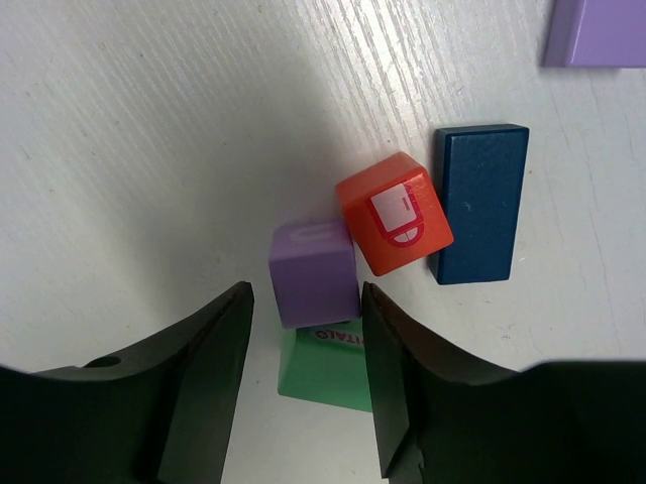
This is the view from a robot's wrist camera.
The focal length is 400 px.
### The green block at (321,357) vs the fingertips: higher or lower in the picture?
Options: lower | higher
lower

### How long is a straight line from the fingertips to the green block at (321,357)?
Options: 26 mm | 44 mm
26 mm

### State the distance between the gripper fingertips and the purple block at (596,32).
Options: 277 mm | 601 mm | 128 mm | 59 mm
128 mm

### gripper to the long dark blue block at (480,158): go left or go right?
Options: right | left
right

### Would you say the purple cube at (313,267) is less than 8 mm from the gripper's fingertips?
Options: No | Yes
No

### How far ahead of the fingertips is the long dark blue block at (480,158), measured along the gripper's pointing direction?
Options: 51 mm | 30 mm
30 mm

